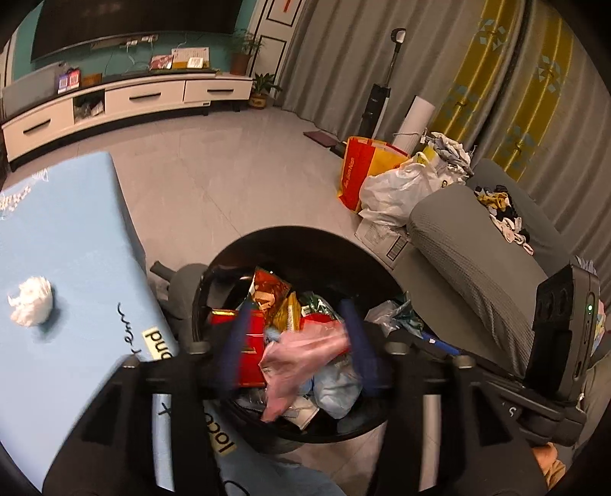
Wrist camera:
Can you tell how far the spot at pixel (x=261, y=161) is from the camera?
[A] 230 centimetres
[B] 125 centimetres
[B]
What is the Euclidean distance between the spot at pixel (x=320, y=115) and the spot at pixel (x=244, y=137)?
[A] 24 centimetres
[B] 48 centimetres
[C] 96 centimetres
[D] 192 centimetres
[C]
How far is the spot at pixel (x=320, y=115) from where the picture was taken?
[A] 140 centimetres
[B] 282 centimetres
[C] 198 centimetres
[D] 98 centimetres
[C]
